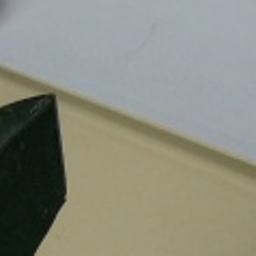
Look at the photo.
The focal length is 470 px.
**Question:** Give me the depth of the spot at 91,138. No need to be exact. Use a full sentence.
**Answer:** Measured from the camera, the spot at 91,138 is 0.34m away.

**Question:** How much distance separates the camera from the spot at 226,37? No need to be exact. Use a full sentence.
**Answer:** Relative to the camera, the spot at 226,37 sits at a depth of 0.39m.

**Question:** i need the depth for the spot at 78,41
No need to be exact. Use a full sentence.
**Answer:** The depth of the spot at 78,41 is 0.44m.

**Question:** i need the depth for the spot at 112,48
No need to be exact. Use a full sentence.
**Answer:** The estimated depth of the spot at 112,48 from the camera is 0.42m.

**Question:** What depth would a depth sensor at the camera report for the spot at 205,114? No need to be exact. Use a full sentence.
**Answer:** The depth of the spot at 205,114 is 0.33m.

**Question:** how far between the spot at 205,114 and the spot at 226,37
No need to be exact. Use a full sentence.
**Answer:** The distance separating the spot at 205,114 and the spot at 226,37 is roughly 0.10m.

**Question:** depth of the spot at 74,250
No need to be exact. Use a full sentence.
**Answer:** From the viewpoint of this photo, the spot at 74,250 is 0.27m away.

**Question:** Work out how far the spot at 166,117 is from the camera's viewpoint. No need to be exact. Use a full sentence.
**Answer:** The distance between the lens and the spot at 166,117 is 0.34m.

